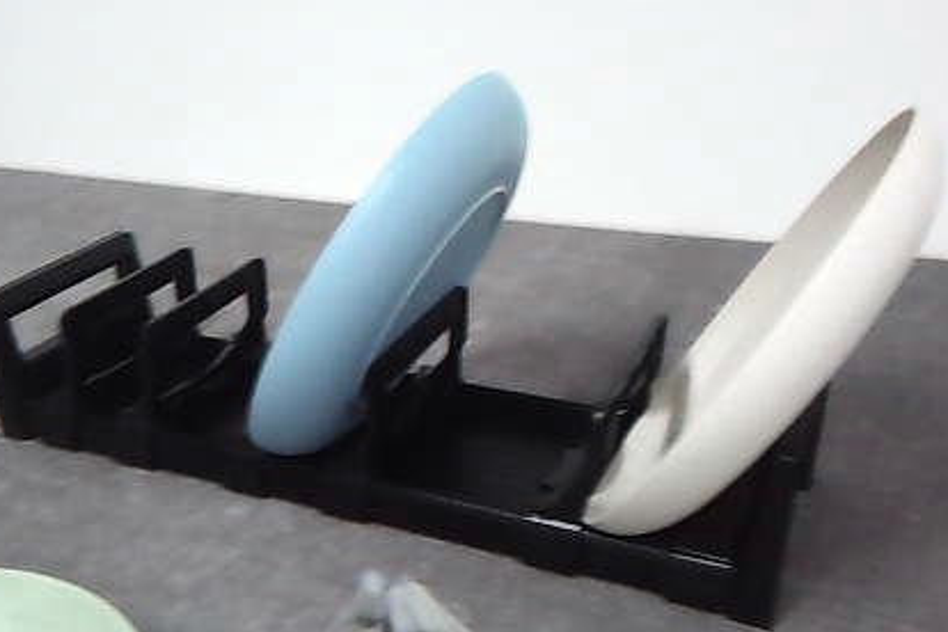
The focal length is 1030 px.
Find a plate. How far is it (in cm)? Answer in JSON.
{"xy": [413, 241], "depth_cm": 38.8}
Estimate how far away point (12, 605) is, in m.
0.405
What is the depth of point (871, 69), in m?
0.677
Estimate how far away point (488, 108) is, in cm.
40.4
